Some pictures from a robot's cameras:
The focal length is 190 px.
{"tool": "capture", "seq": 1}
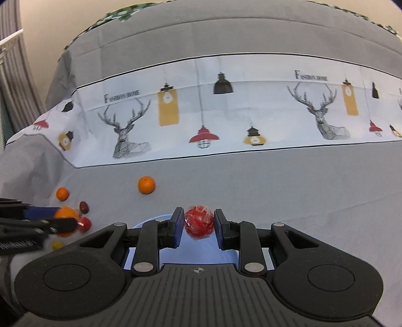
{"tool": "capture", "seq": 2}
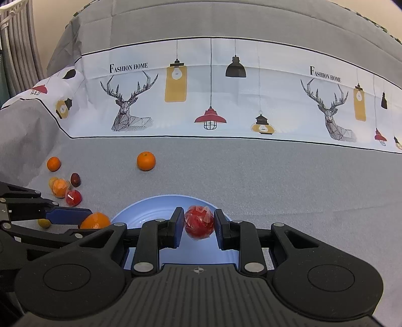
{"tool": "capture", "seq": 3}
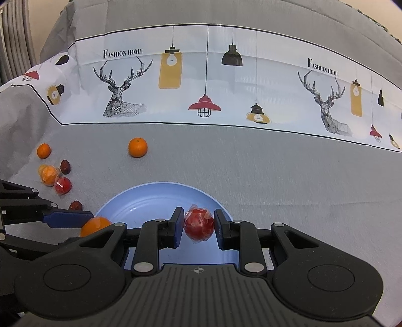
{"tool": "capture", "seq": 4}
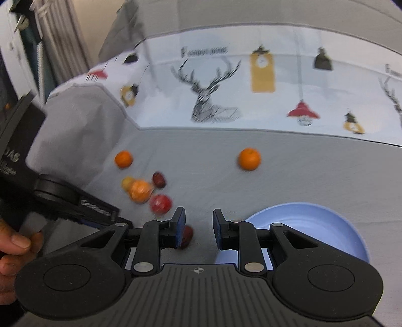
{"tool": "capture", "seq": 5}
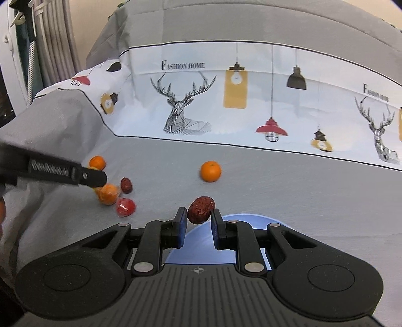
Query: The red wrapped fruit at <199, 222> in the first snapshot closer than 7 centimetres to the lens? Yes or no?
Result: No
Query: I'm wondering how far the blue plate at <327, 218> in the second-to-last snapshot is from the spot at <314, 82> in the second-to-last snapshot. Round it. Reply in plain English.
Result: The straight-line distance between the spot at <314, 82> in the second-to-last snapshot and the blue plate at <327, 218> in the second-to-last snapshot is 36 centimetres.
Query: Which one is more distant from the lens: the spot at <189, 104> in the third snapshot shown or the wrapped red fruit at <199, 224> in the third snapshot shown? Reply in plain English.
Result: Between the spot at <189, 104> in the third snapshot shown and the wrapped red fruit at <199, 224> in the third snapshot shown, the one lying at greater depth is the spot at <189, 104> in the third snapshot shown.
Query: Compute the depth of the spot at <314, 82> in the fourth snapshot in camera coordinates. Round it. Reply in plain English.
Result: From where the picture was taken, the spot at <314, 82> in the fourth snapshot is about 37 centimetres away.
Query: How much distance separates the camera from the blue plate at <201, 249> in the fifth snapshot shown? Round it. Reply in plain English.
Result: The depth of the blue plate at <201, 249> in the fifth snapshot shown is 24 centimetres.
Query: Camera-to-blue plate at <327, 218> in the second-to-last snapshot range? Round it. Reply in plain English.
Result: Along the camera's viewing axis, the blue plate at <327, 218> in the second-to-last snapshot is 20 centimetres out.
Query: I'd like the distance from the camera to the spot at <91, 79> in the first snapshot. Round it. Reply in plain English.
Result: The scene depth at the spot at <91, 79> in the first snapshot is 52 centimetres.
